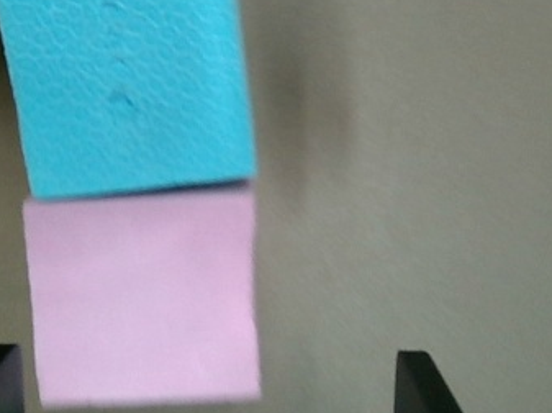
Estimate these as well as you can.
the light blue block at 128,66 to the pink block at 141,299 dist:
6 cm
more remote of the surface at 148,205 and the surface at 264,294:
The surface at 264,294
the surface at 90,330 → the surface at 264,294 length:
8 cm
